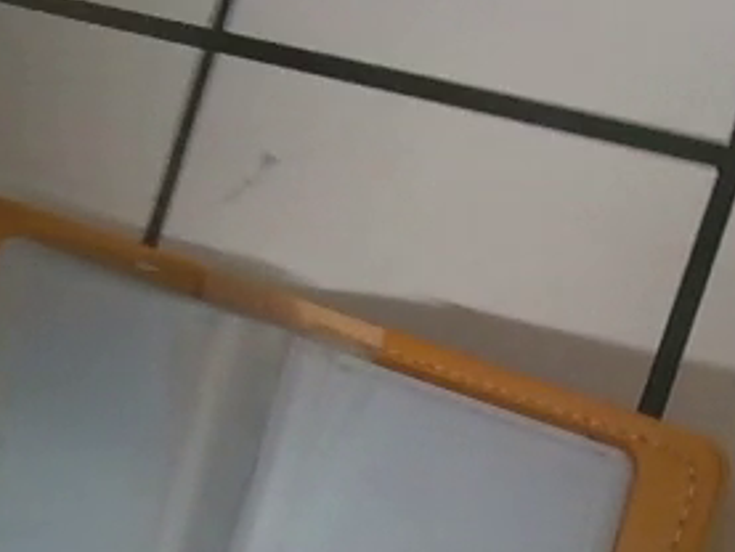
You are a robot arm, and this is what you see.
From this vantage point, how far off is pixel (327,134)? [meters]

0.186 m

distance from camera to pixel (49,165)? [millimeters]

218 mm

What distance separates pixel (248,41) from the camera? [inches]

7.8 in

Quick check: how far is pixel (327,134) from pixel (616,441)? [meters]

0.076 m

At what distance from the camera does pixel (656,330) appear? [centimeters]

15.0 cm

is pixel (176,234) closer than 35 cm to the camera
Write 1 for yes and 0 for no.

1

